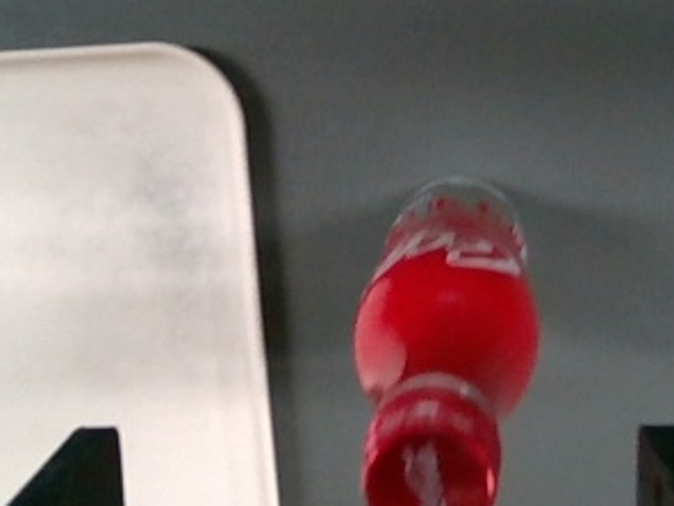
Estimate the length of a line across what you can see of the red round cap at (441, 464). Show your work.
True size ≈ 2.7 cm
Opposite edges: (365, 464), (499, 464)
Apparent size = 499 − 365 = 134 px
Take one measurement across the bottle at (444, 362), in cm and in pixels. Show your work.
True size ≈ 4.7 cm
Opposite edges: (356, 362), (533, 362)
Apparent size = 533 − 356 = 177 px
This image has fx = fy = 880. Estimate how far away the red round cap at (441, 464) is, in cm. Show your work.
Distance from the camera = focal length × true size ÷ apparent size = 880 × 2.7 ÷ 134 = 17.7 cm
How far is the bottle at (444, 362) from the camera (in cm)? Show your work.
Distance from the camera = focal length × true size ÷ apparent size = 880 × 4.7 ÷ 177 = 23.4 cm
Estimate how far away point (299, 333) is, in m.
0.351
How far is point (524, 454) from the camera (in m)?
0.355
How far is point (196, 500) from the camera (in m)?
0.361
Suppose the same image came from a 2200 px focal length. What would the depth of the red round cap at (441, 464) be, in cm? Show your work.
Distance from the camera = focal length × true size ÷ apparent size = 2200 × 2.7 ÷ 134 = 44.3 cm
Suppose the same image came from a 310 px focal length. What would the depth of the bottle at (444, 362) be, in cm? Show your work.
Distance from the camera = focal length × true size ÷ apparent size = 310 × 4.7 ÷ 177 = 8.2 cm
